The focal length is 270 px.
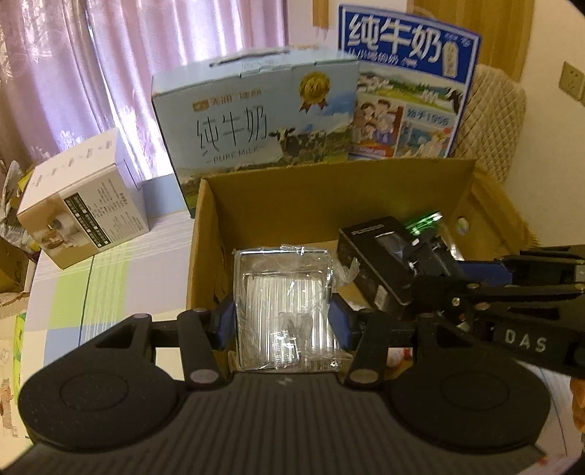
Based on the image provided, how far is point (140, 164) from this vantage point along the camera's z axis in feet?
4.094

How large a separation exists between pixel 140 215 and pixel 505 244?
48.2 cm

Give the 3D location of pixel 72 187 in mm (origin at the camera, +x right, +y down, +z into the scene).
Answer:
(-273, -58, 268)

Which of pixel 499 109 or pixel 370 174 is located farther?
pixel 499 109

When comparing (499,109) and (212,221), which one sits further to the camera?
(499,109)

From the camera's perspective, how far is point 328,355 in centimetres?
14.7

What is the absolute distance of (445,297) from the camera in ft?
0.439

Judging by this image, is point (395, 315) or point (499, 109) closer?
point (395, 315)

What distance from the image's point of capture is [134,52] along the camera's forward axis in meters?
0.843

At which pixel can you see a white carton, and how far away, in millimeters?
[80, 201], 286 millimeters

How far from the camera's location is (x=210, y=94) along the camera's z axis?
0.273 m

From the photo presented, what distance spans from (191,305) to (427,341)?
14.6cm

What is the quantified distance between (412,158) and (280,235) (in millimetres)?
182

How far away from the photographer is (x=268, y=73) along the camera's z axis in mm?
282

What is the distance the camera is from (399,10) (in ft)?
0.896

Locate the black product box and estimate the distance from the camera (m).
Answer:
[373, 256], 0.271 m

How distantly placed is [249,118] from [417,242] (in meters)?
0.250

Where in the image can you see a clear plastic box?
(285, 307)

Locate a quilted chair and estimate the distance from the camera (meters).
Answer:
(490, 117), 0.503 meters

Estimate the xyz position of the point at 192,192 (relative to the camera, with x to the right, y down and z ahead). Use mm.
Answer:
(-129, -57, 364)

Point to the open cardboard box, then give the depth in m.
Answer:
[329, 190], 0.291 m

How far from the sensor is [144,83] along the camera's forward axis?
3.205 ft
